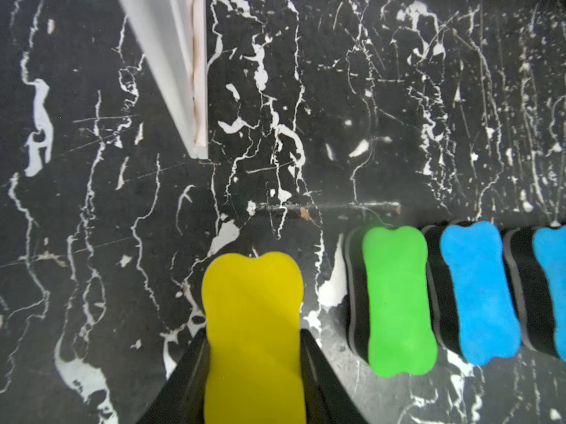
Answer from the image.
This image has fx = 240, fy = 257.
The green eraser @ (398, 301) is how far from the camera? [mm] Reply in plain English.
Seen from the camera, the green eraser @ (398, 301) lies at a depth of 133 mm.
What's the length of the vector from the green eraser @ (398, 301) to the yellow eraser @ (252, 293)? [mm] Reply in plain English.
The real-world distance between the green eraser @ (398, 301) and the yellow eraser @ (252, 293) is approximately 82 mm.
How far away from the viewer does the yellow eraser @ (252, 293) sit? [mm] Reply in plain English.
In camera coordinates, the yellow eraser @ (252, 293) has a depth of 95 mm.
